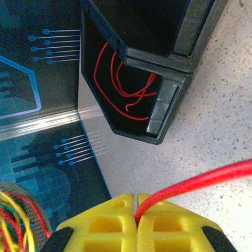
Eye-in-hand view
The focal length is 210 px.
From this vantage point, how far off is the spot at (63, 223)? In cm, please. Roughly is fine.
That's 7 centimeters.
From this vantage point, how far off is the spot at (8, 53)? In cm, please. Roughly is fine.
That's 59 centimeters.
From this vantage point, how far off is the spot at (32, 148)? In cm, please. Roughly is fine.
That's 85 centimeters.
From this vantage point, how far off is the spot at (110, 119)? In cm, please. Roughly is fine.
That's 29 centimeters.
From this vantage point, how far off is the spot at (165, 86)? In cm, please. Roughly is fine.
That's 21 centimeters.
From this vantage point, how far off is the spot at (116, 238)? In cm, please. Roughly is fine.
That's 6 centimeters.
